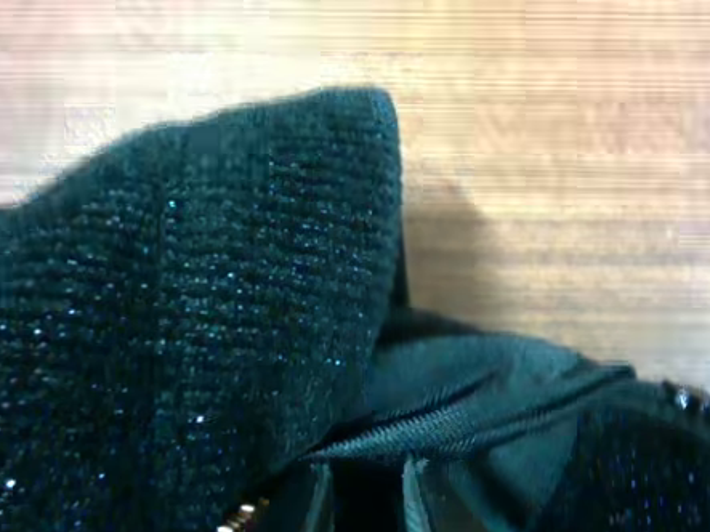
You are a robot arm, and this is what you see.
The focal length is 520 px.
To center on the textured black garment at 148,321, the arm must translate left.
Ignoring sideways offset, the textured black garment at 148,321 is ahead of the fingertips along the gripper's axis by 0.6 cm.
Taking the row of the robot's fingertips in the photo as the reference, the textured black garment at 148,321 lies above it.
